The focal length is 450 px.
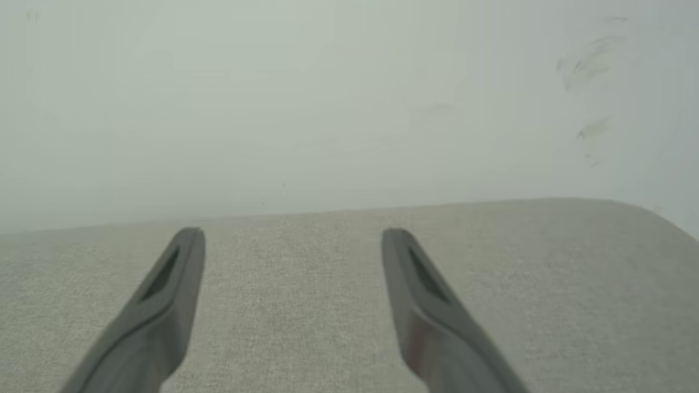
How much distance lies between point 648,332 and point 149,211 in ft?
2.115

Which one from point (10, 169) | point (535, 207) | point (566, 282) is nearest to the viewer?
point (566, 282)

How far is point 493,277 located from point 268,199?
0.391 meters

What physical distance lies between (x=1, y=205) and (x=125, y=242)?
0.391 metres

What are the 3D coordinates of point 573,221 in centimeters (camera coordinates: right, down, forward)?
(22.6, 2.5, 48.5)

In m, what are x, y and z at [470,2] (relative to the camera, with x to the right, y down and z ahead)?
(0.146, -0.239, 0.581)

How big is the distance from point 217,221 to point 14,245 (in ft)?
0.848

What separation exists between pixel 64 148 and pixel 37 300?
13.58 inches

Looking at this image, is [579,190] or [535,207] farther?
[579,190]

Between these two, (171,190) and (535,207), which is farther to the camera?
(171,190)

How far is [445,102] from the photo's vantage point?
0.634m

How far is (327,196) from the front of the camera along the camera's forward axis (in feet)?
2.269

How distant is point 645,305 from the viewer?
364mm

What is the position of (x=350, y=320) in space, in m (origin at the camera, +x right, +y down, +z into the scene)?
(0.000, 0.095, 0.346)

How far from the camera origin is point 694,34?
0.604 metres

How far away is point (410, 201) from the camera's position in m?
0.698

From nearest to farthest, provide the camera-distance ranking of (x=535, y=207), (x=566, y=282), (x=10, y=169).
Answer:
(x=566, y=282), (x=535, y=207), (x=10, y=169)

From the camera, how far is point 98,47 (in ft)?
1.905

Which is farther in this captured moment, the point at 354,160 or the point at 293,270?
the point at 354,160

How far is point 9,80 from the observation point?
0.593 m

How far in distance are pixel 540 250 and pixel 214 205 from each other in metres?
0.468

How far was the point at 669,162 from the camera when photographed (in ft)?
2.237

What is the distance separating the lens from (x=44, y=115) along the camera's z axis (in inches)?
24.29
